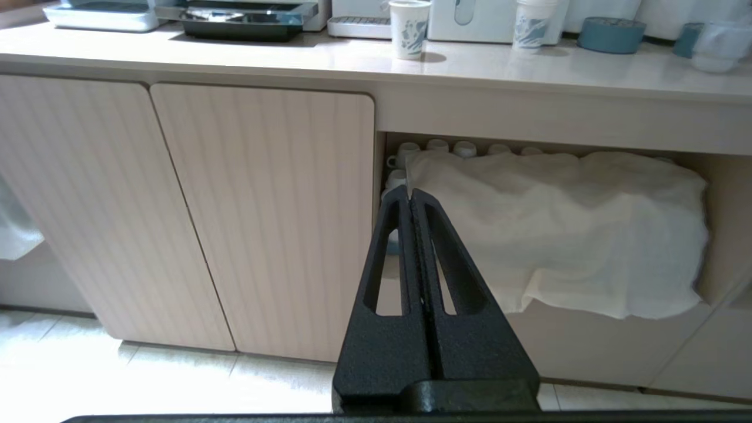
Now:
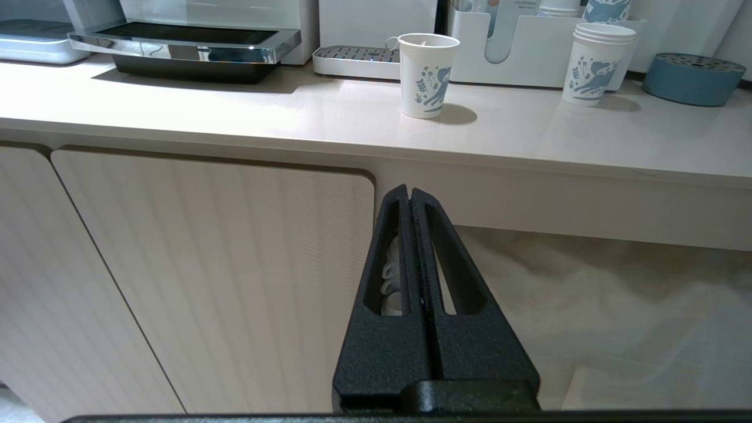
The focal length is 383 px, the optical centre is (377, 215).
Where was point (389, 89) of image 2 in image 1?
[384, 45]
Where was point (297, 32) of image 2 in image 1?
[315, 4]
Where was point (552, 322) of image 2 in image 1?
[515, 230]
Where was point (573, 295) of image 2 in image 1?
[530, 207]
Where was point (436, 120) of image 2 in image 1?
[417, 60]
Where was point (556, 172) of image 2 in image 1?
[496, 89]
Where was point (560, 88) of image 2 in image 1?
[511, 42]
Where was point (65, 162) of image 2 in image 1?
[159, 93]
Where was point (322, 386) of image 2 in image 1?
[336, 284]
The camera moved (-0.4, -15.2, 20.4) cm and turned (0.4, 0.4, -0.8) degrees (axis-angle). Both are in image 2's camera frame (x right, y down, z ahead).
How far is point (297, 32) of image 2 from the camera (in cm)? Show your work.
Match in image 1: (315, 4)
Lens distortion: small
With the camera's turn undone = (315, 4) rotated by (-0.4, -0.4, 0.8) degrees = (315, 6)
Shift in y = 6 - 32 = -26 px
Pixels from centre = 6 - 215 = -209 px
Depth = (focal length * move down - pixels from centre * move ahead) / shift = (383 * (-15.2) - (-209) * 20.4) / (-26) = (-5821.6 - (-4263.6)) / (-26) = -1558 / (-26) = 59.9 cm
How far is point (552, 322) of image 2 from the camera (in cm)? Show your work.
Match in image 1: (515, 230)
Lens distortion: small
With the camera's turn undone = (515, 230) rotated by (-0.4, -0.4, 0.8) degrees = (512, 235)
Shift in y = 235 - 322 = -87 px
Pixels from centre = 235 - 215 = 20 px
Depth = (focal length * move down - pixels from centre * move ahead) / shift = (383 * (-15.2) - 20 * 20.4) / (-87) = (-5821.6 - 408) / (-87) = -6229.6 / (-87) = 71.6 cm
